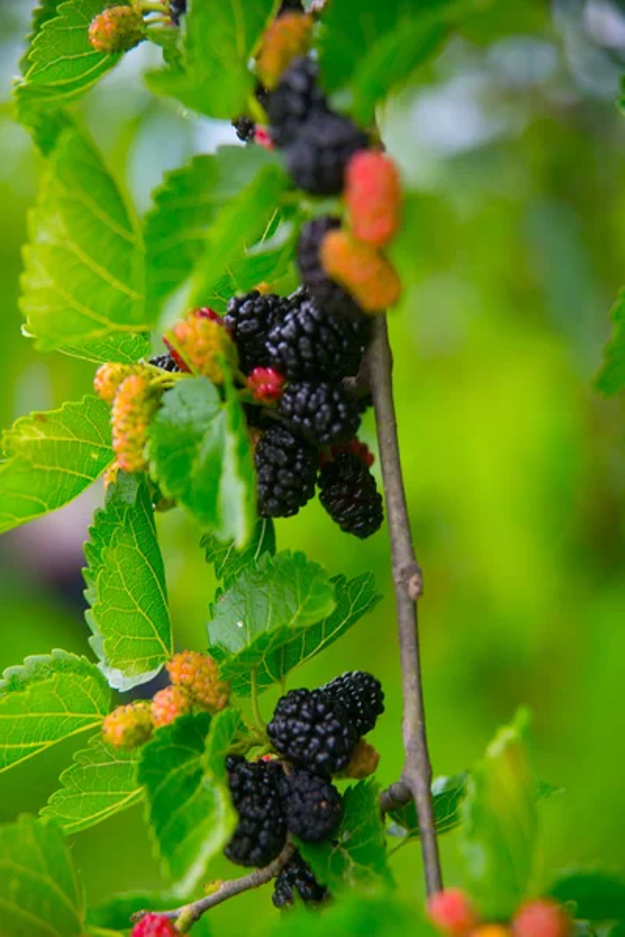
* **the cluster of berries at 275,392 width, estimated:** 64 mm
* **approx. length of the orange unripe mulberry at 133,420:** 21 mm
* **the thin side branch at 407,602 span across:** 4 mm
* **approx. length of the black mulberry berry at 255,812:** 22 mm
